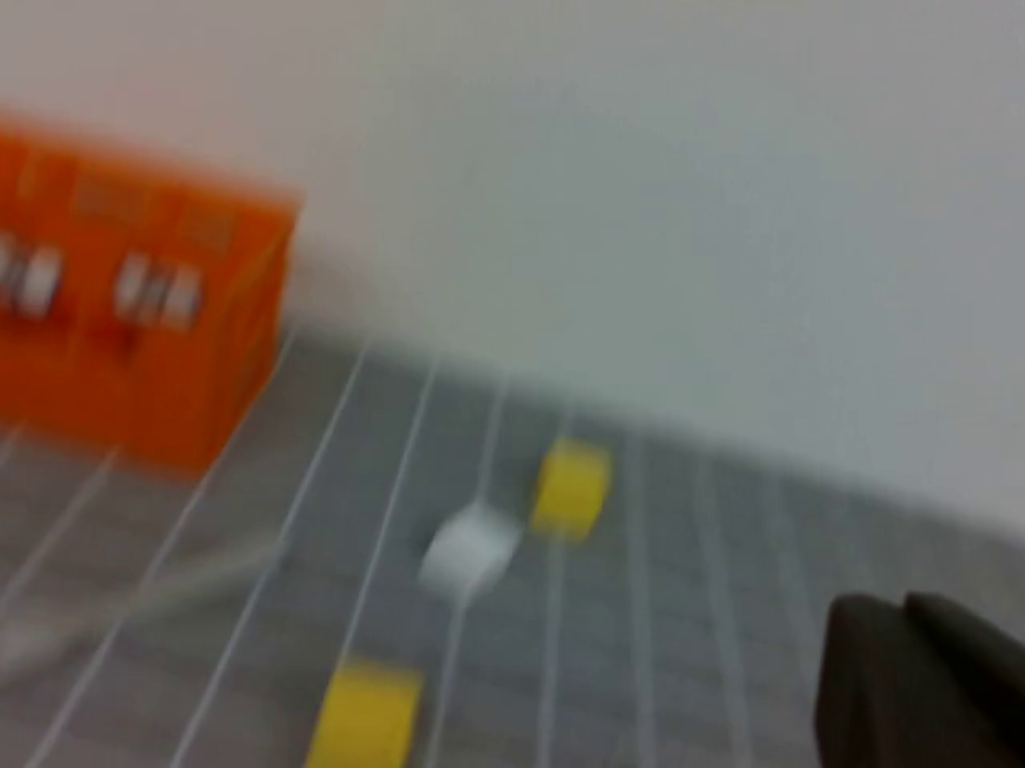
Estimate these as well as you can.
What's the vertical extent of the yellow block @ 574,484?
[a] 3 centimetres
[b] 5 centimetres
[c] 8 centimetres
a

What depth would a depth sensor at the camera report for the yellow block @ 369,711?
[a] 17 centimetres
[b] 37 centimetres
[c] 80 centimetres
b

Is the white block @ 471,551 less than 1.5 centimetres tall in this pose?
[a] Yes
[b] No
b

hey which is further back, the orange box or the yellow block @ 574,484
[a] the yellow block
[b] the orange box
a

